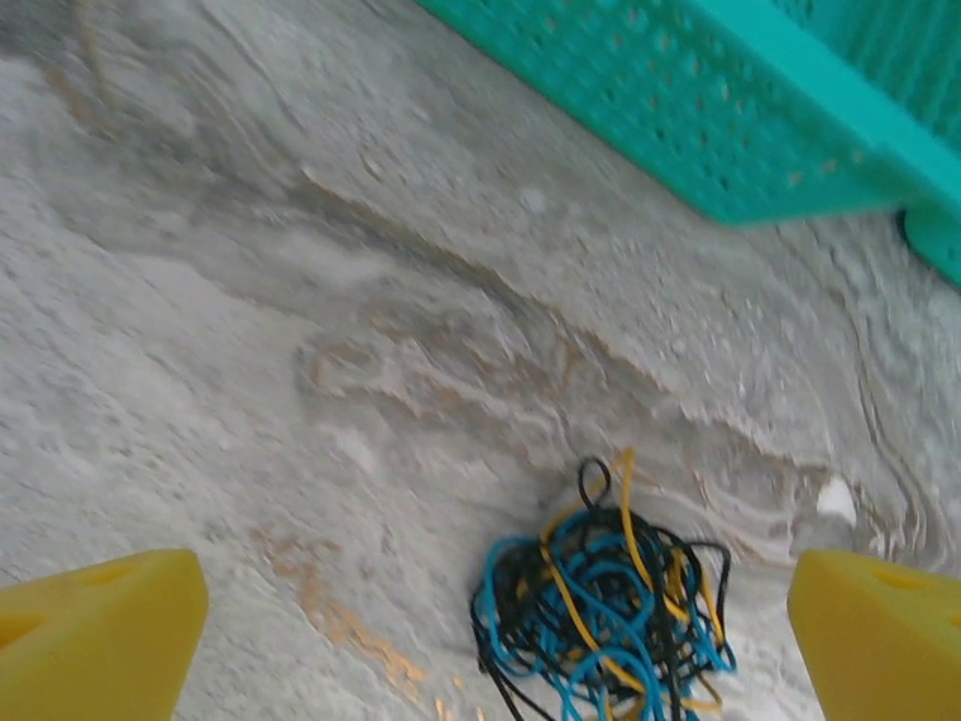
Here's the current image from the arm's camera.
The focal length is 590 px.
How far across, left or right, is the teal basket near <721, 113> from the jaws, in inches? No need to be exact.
right 3 inches
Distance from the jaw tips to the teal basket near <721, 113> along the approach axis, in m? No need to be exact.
about 0.13 meters
